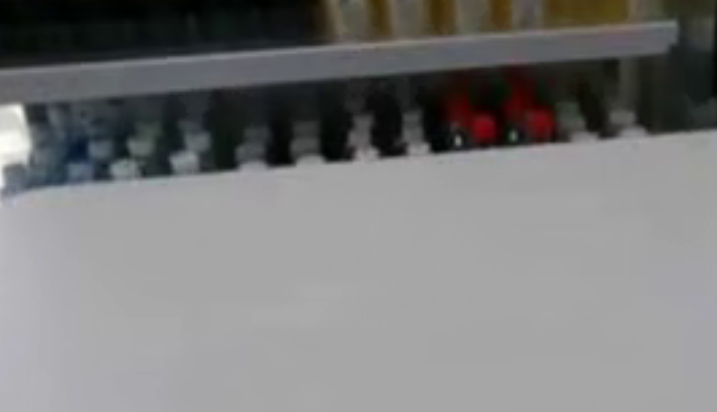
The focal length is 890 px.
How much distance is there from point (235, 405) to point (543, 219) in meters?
0.221

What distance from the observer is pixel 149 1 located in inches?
44.39

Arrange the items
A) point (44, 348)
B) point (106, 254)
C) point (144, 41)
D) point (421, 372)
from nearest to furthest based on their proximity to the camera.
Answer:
point (421, 372)
point (44, 348)
point (106, 254)
point (144, 41)

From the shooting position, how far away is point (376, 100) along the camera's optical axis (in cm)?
138.7

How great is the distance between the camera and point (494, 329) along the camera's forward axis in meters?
0.430

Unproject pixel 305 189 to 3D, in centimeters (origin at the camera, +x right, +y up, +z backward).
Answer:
(-3.1, 0.9, -59.5)

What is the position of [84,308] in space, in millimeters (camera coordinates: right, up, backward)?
(-140, -55, -490)

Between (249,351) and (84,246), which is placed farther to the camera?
(84,246)

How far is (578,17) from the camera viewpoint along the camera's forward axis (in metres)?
1.131

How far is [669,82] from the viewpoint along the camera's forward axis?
1.167 meters

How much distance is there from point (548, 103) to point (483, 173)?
0.771m

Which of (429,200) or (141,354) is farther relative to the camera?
(429,200)

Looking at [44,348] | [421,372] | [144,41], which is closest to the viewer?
[421,372]

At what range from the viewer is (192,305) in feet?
1.578

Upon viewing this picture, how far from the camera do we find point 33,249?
1.832 ft

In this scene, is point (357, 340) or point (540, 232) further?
point (540, 232)

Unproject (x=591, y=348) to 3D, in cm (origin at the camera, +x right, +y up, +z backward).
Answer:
(11.0, -6.7, -40.7)

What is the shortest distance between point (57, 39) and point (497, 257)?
80.6 cm

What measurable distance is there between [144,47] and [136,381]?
0.775 m

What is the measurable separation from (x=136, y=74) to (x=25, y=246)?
0.599 m

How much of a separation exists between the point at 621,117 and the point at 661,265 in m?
0.820

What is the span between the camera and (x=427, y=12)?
1124 millimetres

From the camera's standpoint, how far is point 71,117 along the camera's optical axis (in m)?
1.379
